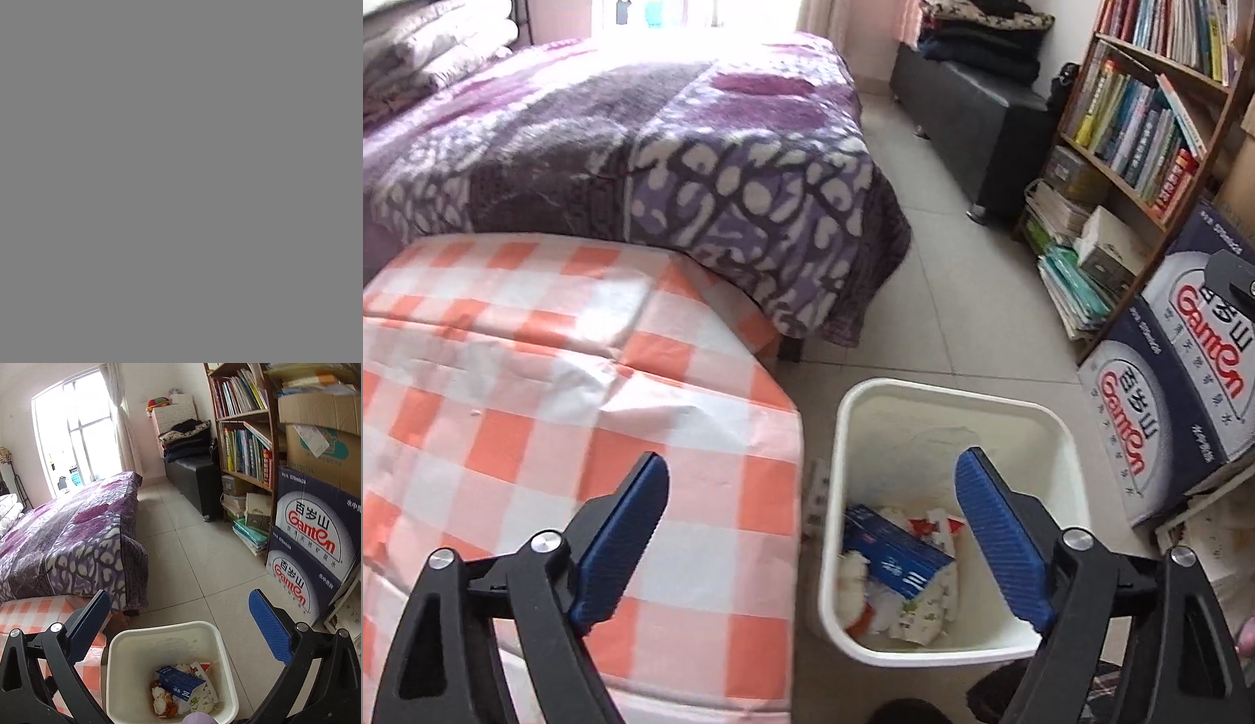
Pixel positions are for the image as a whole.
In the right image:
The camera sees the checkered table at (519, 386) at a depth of 11.1 inches.
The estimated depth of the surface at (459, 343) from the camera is 11.3 inches.
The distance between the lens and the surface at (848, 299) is 20.0 inches.
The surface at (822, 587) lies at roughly 9.0 inches from the camera.
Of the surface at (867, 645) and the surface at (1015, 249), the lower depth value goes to the surface at (867, 645).
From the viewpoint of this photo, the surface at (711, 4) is 65.1 inches away.
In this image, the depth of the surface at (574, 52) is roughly 37.8 inches.
